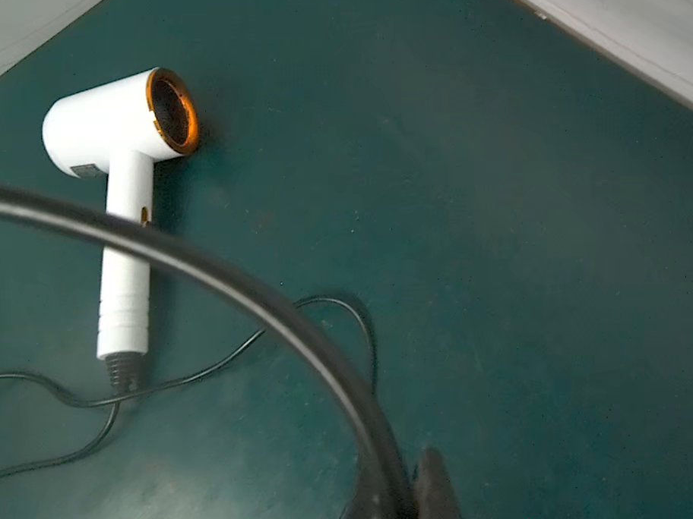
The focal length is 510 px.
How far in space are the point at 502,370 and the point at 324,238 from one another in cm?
17.1

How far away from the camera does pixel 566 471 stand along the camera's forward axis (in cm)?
32.4

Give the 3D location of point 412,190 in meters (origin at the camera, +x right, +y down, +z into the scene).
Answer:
(0.058, -0.056, 0.425)

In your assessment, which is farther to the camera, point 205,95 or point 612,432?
point 205,95

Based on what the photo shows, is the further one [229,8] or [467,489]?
[229,8]

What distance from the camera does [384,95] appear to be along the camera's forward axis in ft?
1.539

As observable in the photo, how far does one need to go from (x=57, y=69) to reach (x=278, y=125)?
1.071 feet

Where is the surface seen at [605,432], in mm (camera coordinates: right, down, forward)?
(165, 100, 324)

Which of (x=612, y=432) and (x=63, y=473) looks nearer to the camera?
(x=612, y=432)

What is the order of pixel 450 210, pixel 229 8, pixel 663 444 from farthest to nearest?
1. pixel 229 8
2. pixel 450 210
3. pixel 663 444

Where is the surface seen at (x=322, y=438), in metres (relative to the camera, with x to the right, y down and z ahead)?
(-0.014, 0.113, 0.377)

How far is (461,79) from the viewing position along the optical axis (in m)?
0.451

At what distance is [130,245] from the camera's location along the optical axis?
97 mm

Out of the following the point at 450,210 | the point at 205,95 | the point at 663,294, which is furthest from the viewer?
the point at 205,95

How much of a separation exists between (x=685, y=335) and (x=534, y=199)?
13.4 cm

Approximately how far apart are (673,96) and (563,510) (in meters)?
0.307

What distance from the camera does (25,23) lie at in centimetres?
65.0

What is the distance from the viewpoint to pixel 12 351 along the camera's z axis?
48.7 cm

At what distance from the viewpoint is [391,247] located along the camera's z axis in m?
0.412

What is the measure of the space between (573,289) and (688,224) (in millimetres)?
95

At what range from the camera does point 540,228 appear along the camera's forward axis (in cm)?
38.0

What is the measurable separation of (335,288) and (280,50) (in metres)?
0.265

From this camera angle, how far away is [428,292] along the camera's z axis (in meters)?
0.390
